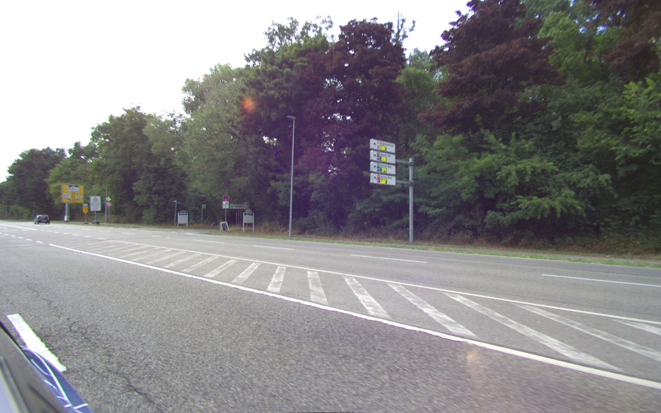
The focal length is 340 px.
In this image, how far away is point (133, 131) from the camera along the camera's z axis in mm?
47350

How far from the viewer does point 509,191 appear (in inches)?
620

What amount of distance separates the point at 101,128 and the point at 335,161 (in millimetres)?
49003

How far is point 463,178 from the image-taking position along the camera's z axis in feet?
54.8

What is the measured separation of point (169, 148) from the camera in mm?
38786

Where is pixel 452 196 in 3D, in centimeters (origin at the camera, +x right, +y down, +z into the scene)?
(676, -44, 1827)

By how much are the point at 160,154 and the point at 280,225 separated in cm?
1810

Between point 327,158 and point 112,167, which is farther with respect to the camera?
point 112,167

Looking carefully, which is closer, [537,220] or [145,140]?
[537,220]

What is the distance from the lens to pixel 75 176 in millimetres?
72388

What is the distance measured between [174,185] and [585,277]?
48119mm

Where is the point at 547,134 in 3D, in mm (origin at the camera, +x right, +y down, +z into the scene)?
(11142, -3474, 17209)

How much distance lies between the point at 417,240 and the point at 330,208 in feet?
23.3

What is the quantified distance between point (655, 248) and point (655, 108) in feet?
16.9

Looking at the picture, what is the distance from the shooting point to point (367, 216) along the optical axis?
23165mm

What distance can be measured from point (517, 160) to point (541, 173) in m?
1.47

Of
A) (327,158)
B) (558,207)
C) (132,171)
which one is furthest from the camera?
(132,171)

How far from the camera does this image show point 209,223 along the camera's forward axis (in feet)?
152

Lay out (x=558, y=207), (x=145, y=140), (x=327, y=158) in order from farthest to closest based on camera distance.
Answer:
(x=145, y=140)
(x=327, y=158)
(x=558, y=207)

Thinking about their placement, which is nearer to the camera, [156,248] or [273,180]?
[156,248]

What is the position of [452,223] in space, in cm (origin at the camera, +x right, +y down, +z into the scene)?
(678, 95, 1829)

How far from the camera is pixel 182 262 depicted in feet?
35.8

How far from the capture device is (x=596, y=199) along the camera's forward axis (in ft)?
48.9
